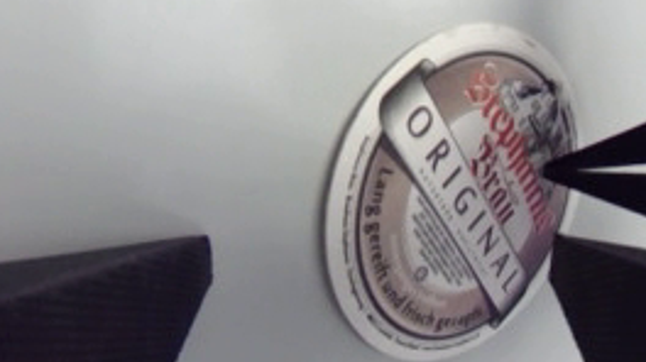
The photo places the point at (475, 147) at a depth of 5.9 inches.
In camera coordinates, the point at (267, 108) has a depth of 4.7 inches.
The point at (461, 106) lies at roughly 5.6 inches from the camera.
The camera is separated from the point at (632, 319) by 2.9 inches.
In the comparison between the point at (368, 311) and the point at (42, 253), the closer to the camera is the point at (42, 253).
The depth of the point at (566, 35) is 6.3 inches.
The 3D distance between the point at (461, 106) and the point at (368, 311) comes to 2.4 inches.
